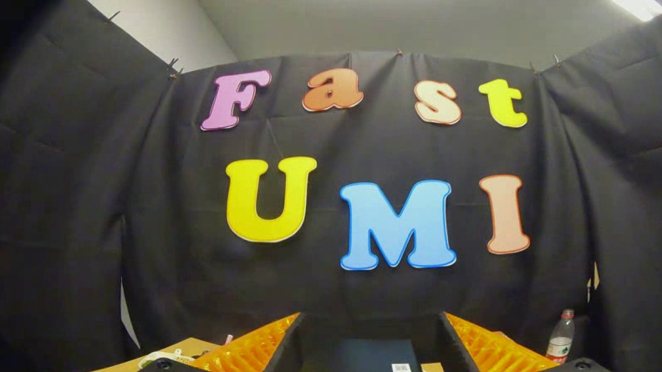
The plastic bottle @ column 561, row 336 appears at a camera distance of 33.9 cm.
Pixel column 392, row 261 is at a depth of 71.6 cm.
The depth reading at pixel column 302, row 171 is 84.0 cm.
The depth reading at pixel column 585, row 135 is 60.6 cm.
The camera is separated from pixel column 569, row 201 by 62.5 cm.
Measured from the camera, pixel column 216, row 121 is 96.1 cm away.
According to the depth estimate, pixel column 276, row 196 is 82.4 cm from the camera.
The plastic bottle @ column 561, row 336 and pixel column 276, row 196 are 90.7 cm apart.
